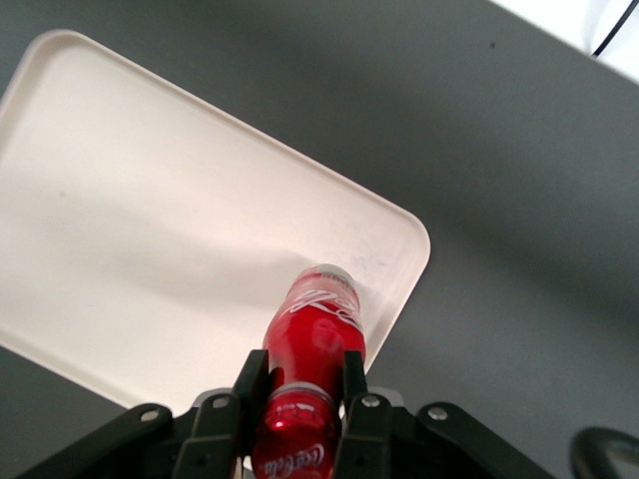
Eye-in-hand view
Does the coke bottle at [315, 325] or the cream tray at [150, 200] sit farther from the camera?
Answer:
It's the cream tray.
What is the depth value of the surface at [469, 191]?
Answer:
Approximately 0.354 m.
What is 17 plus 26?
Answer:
43
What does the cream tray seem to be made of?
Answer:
Probably plastic
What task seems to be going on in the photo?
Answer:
The gripper seems to be picking up or placing a red Coca-Cola drink at the tray.
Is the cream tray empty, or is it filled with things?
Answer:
The visible part of the tray looks empty, with nothing clearly resting in it.
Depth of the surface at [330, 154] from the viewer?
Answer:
Its depth is about 0.348 m.
